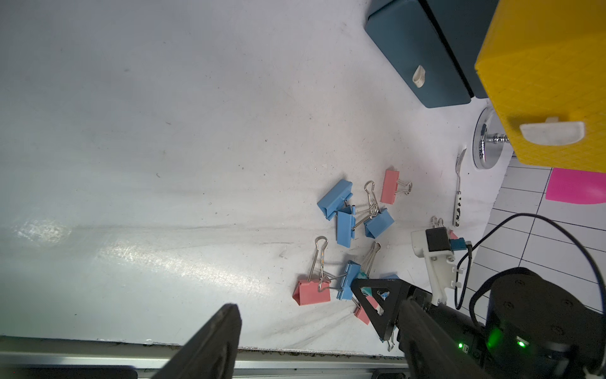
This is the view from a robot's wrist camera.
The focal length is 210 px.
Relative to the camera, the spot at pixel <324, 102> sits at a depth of 10.2 inches.
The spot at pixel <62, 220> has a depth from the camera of 5.9 inches.
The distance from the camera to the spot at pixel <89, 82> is 5.8 inches.
